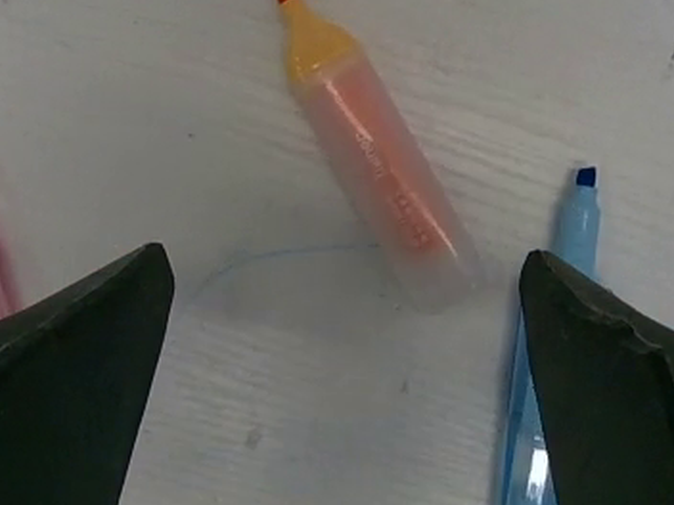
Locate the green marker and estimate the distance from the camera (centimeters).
green marker not visible
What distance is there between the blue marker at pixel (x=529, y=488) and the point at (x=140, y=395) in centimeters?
13.0
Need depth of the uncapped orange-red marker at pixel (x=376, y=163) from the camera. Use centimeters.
20.9
